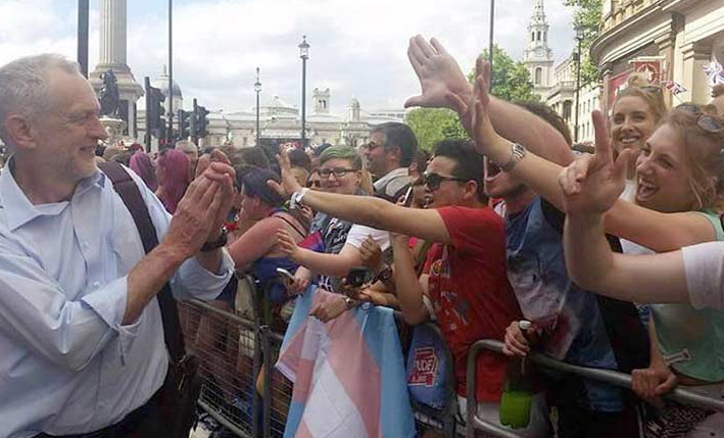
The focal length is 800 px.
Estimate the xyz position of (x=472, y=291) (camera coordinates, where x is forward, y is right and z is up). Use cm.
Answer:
(312, 43, -28)

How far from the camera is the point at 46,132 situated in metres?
2.51

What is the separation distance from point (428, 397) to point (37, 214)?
5.75 ft

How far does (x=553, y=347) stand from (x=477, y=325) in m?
0.37

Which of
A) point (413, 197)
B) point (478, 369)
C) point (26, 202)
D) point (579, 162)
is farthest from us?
point (413, 197)

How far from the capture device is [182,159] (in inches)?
233

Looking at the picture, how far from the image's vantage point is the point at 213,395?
5.48 meters

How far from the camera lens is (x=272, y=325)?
4515mm

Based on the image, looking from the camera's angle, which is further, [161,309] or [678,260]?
[161,309]

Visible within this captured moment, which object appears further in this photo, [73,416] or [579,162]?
[73,416]

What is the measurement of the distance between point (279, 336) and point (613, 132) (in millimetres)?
2044

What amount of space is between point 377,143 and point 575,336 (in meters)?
3.70

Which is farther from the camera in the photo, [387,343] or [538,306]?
[387,343]

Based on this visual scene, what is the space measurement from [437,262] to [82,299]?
1571mm

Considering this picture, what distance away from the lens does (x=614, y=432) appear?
275 centimetres

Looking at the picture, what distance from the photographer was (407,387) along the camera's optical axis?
347 centimetres

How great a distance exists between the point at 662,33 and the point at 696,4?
11.0ft

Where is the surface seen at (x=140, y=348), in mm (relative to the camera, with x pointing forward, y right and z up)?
(2710, -754, -441)

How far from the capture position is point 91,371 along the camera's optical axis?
100 inches

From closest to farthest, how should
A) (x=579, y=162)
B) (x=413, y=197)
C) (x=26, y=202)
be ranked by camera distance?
(x=579, y=162) → (x=26, y=202) → (x=413, y=197)

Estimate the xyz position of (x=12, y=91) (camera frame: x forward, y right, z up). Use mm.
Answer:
(2486, -1087, 397)

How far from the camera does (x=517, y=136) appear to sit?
9.50ft

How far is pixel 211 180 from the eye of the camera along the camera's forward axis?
2521 millimetres
